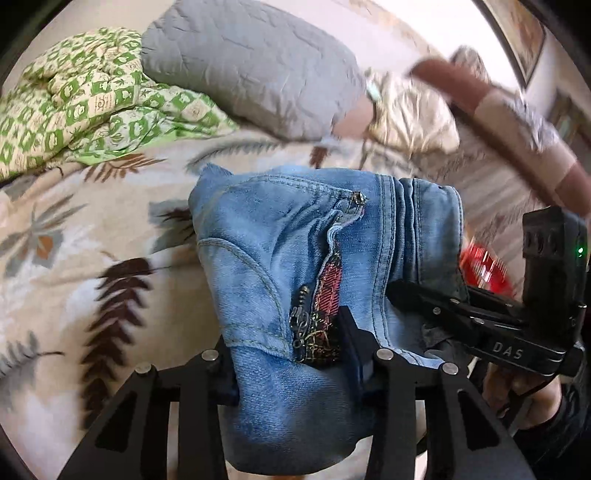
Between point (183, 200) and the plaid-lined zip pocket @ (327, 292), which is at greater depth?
I think point (183, 200).
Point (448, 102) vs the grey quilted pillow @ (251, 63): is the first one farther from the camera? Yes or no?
Yes
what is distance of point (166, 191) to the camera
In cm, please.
Approximately 26.4 centimeters.
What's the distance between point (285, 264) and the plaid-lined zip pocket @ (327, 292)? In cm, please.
About 2.7 centimeters apart.
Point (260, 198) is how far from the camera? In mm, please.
Somewhere near 130 millimeters.
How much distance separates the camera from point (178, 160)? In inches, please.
Roughly 12.2 inches from the viewpoint.
